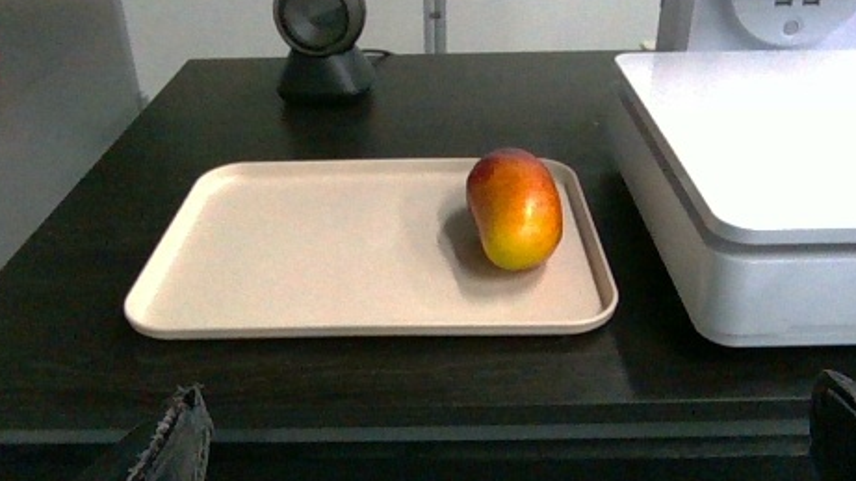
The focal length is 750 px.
the tray at pixel <279, 249> left/right from fingers = left: 5 in
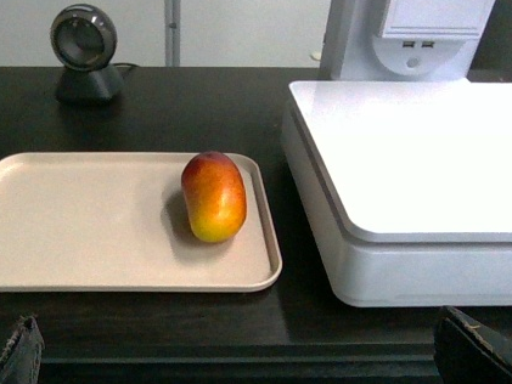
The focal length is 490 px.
the tray left/right from fingers = left: 6 in
